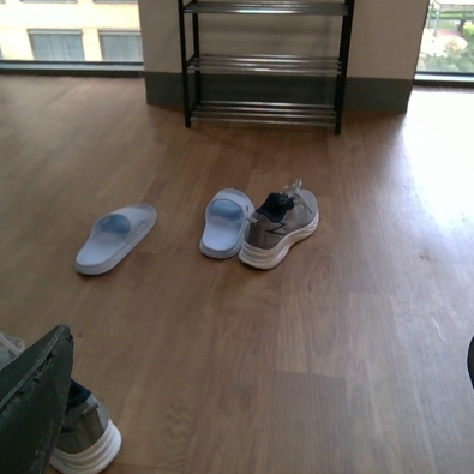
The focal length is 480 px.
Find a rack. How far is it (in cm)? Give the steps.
Location: (192, 82)
Endpoints: (180, 37), (349, 37)
Size in the image = 349 - 180 = 169 px
Physical size: about 56.0 cm
Distance from the camera = focal length * physical size / size in the image = 480 * 56.0 / 169 = 159.1 cm
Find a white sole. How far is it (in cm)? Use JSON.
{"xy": [257, 258], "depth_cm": 94.0}
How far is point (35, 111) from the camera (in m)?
1.758
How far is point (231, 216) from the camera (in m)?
1.058
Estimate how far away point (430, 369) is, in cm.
73.0
